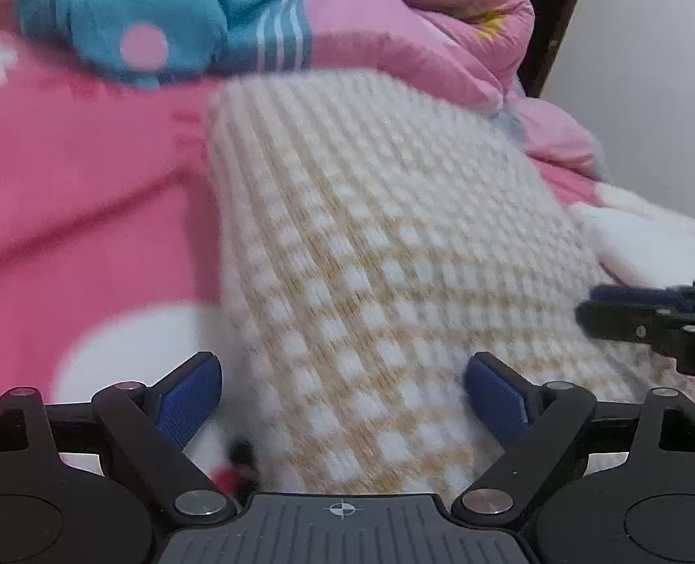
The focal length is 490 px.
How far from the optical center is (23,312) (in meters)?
0.154

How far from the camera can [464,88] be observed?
744 mm

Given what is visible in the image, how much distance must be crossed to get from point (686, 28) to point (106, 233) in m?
2.015

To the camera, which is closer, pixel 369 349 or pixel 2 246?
pixel 369 349

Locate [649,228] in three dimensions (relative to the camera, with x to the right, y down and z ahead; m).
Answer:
(0.346, -0.056, 0.474)

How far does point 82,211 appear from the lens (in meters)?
0.216

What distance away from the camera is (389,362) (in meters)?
0.128

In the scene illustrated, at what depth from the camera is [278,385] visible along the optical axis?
0.127m

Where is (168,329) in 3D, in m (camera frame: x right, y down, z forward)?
(-0.069, 0.019, 0.180)

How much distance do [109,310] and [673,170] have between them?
6.036ft

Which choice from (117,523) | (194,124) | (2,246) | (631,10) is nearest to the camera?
(117,523)

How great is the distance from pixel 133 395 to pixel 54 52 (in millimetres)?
570

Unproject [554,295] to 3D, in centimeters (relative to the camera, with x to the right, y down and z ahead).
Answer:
(9.1, 0.7, 20.0)

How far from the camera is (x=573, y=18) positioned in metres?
1.868

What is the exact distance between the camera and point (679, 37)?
4.436 ft

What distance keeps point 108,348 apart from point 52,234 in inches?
2.91

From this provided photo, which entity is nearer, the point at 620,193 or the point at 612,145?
the point at 620,193

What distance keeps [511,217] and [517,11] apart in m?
0.881

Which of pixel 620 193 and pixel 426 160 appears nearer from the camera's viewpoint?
pixel 426 160

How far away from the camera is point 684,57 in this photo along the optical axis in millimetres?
1345

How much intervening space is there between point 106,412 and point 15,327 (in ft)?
0.315

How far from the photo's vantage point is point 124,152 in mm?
307

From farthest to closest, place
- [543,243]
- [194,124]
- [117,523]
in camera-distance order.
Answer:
[194,124] > [543,243] > [117,523]
